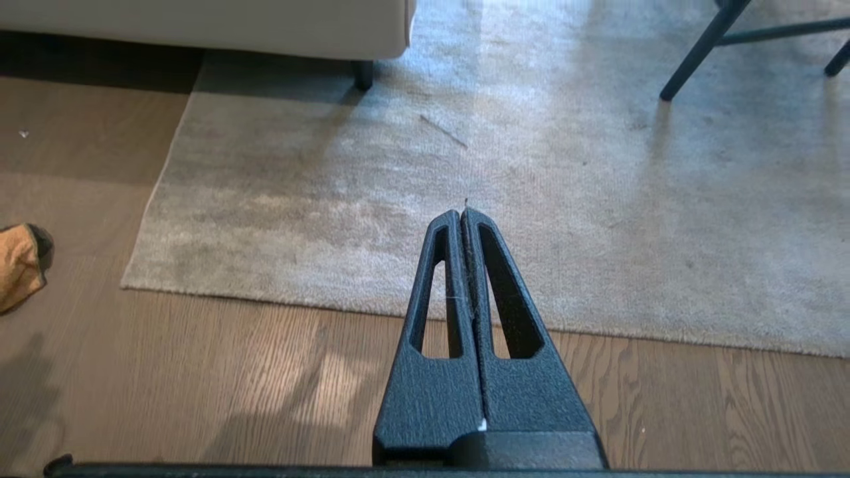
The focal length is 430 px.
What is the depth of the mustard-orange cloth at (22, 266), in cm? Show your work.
True size: about 12.2 cm
Edges: (22, 224), (22, 299)
Size in the image = 299 - 224 = 75 px
Distance = focal length * true size / size in the image = 430 * 12.2 / 75 = 69.9 cm
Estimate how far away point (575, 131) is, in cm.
83.6
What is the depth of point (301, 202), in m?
0.76
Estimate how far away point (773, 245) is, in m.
0.76
